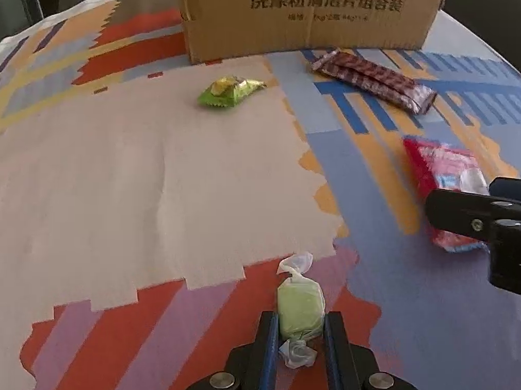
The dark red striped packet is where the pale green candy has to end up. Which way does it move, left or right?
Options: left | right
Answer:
right
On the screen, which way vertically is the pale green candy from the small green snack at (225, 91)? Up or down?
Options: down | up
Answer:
down
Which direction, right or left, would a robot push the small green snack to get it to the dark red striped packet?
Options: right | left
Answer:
right
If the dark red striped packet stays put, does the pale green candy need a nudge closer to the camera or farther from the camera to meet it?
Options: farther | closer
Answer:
farther
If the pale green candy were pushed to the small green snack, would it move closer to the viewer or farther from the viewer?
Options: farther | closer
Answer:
farther
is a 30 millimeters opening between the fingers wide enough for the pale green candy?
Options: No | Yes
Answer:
Yes
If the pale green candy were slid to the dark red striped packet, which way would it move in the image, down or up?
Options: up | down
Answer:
up
